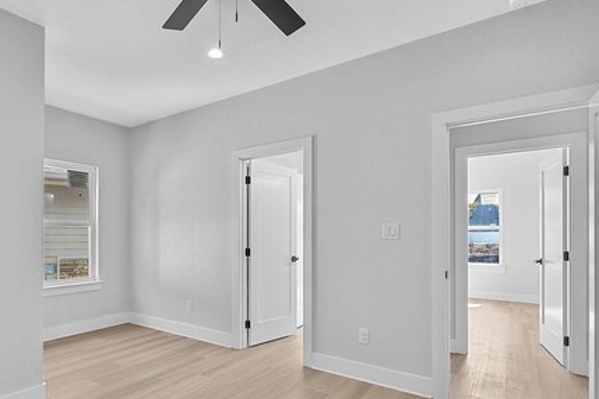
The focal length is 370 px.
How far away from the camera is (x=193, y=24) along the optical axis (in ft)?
8.96

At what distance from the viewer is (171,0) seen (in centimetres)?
247

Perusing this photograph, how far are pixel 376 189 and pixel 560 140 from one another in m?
1.84

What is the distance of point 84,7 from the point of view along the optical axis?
247 cm

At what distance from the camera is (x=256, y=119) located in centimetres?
397

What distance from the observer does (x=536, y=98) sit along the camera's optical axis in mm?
2704

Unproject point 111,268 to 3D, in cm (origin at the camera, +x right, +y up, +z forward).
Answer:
(-255, -93, 471)

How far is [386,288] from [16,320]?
278cm

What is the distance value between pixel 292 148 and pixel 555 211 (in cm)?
280

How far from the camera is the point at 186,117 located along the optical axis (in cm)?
454

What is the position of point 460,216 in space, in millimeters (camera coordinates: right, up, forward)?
(1616, -204, 4092)

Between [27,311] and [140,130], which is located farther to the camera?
[140,130]

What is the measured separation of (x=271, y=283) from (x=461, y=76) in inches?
108

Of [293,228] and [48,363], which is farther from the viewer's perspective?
[293,228]

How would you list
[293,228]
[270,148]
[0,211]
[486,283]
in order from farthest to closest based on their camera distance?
1. [486,283]
2. [293,228]
3. [270,148]
4. [0,211]

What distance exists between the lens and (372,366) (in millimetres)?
3091

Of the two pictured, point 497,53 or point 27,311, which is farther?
point 497,53

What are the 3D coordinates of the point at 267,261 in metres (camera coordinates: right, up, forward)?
(-0.40, -0.73, 4.28)

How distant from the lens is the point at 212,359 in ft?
11.6

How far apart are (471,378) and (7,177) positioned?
3939 mm

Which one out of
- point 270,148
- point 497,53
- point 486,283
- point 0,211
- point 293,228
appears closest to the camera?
point 0,211

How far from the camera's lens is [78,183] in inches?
178

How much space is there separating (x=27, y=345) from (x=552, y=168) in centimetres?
519
